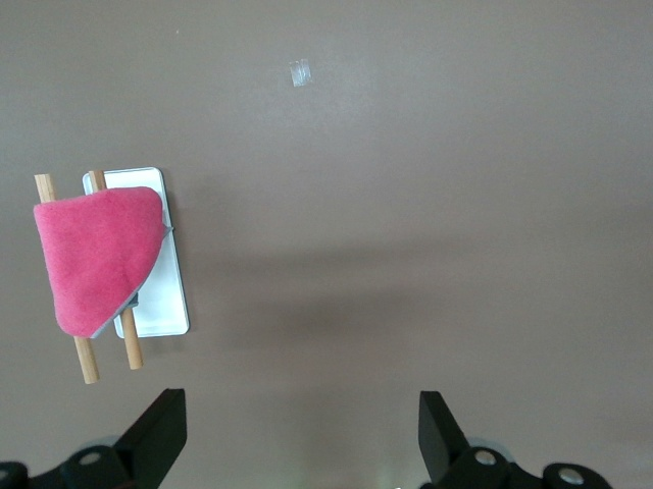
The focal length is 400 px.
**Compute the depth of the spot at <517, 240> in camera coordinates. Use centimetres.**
54.7

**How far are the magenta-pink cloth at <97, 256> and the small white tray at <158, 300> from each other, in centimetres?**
14.4

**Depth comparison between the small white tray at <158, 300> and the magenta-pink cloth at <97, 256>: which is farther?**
small white tray

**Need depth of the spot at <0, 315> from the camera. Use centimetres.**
58.3

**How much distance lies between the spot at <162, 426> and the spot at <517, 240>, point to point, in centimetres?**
52.8

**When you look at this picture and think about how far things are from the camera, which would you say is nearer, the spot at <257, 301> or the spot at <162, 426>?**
spot at <162, 426>

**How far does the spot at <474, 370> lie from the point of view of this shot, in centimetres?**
58.8

